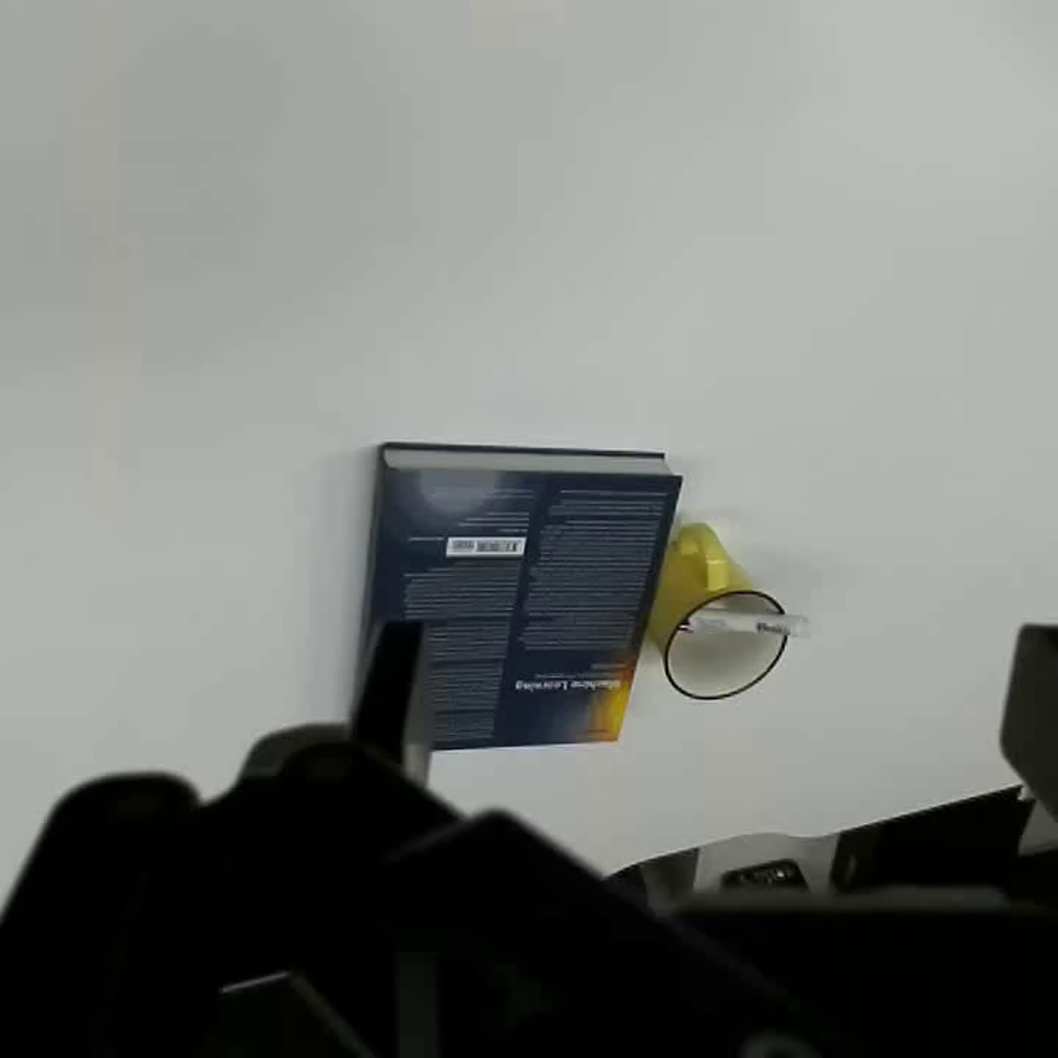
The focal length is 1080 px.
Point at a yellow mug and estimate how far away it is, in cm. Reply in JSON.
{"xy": [716, 659], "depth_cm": 83.3}
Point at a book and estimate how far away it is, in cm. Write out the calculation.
Pixel: (520, 531)
Endpoints: (366, 594), (649, 604)
Apparent span = sqrt((649 - 366)^2 + (604 - 594)^2) = 283 px
Physical span: about 21.0 cm
Distance = focal length * physical span / apparent span = 1080 * 21.0 / 283 = 80.1 cm
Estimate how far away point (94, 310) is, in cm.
62.7
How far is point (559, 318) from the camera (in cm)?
70.6
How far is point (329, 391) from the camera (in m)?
0.690
